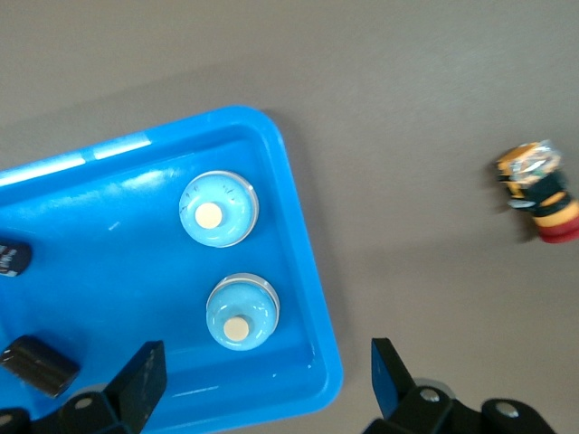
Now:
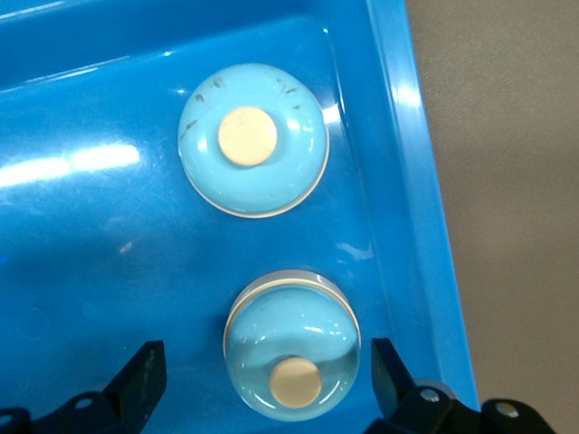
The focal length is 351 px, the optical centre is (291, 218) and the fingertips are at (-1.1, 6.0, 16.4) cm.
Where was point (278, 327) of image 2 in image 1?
[229, 302]
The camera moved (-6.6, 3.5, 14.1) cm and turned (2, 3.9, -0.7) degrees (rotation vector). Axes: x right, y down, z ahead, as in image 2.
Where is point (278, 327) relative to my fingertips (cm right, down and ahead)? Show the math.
Same point in image 1: (229, 302)
Lens distortion: small
Without the rotation = (229, 302) rotated by (-2, -3.9, 0.7) degrees = (202, 315)
Disparity in x = 202 - 278 = -76 px
Pixels from centre = 202 - 291 = -89 px
Depth = (focal length * move right - pixels from centre * move ahead) / disparity = (351 * (-6.6) - (-89) * 14.1) / (-76) = (-2316.6 - (-1254.9)) / (-76) = -1061.7 / (-76) = 14.0 cm
Right of the camera = (x - centre x) * depth / focal length = (278 - 291) * 14.0 / 351 = -0.5 cm
Down from the camera = (y - centre y) * depth / focal length = (327 - 218) * 14.0 / 351 = 4.3 cm
From the fingertips = (right, down, depth) - fingertips = (-0.5, 4.3, 14.0) - (-1.1, 6.0, 16.4) = (0.6, -1.7, -2.4) cm
Would the fingertips close on that exact spot? no
